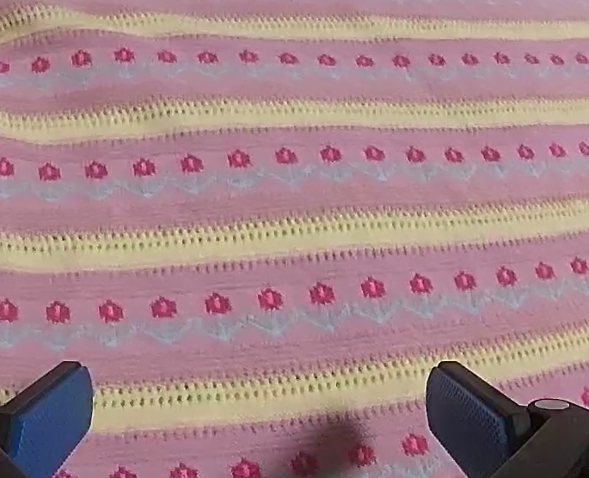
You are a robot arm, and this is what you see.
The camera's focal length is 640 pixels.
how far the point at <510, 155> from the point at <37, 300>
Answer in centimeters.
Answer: Looks like 18.3 centimeters.
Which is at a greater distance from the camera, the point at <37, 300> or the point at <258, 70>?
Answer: The point at <258, 70>, by depth.
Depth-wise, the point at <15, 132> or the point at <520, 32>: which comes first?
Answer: Going with the point at <15, 132>.
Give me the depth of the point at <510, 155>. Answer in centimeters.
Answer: Roughly 24.7 centimeters.
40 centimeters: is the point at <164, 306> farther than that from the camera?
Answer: no
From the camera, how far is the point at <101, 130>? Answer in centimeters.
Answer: I'd say 21.3 centimeters.
